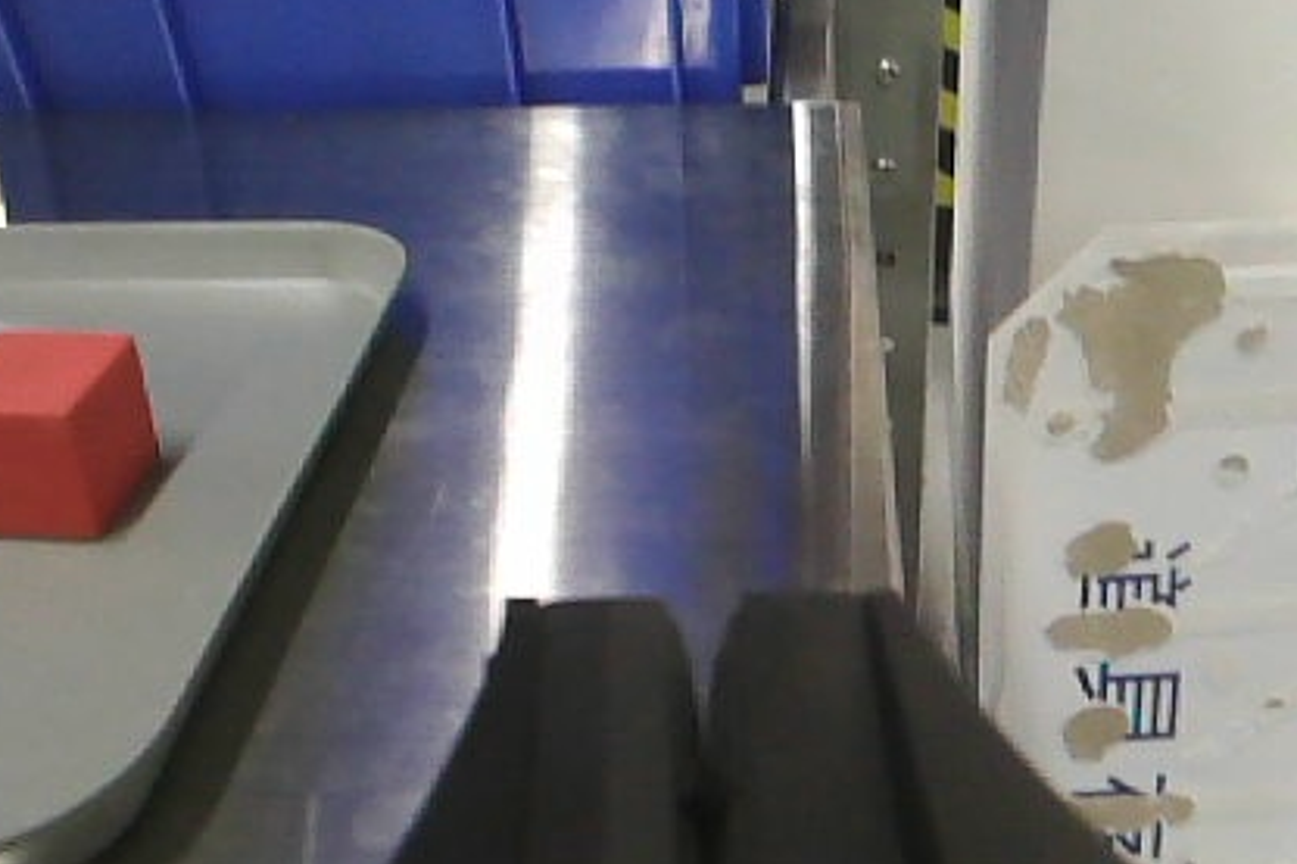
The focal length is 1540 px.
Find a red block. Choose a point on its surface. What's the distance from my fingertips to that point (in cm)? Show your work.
Where the fingertips would meet: pixel (703, 657), depth: about 12.0 cm
Red block: pixel (42, 432), depth: about 34.2 cm
Ahead = object depth - fingertip depth = 34.2 - 12.0 = 22.2 cm
Right of the fingertips: about -14.6 cm
Down from the fingertips: about 0.5 cm
Straight-line distance = sqrt(ahead^2 + right^2 + down^2) = sqrt(22.2^2 + (-14.6)^2 + 0.5^2) = 26.6 cm
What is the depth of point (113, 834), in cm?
28.4
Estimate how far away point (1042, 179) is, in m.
0.818
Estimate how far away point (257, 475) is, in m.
0.385
